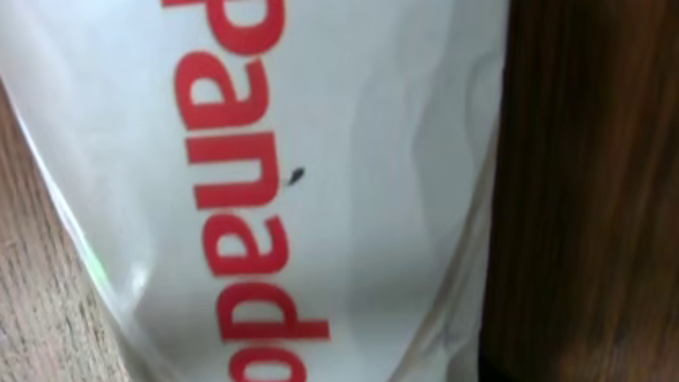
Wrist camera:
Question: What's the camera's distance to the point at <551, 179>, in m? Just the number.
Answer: 0.083

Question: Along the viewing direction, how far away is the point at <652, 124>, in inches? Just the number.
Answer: 3.1

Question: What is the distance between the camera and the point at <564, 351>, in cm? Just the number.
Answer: 9.6

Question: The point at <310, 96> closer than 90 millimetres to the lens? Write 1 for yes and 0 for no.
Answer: 1

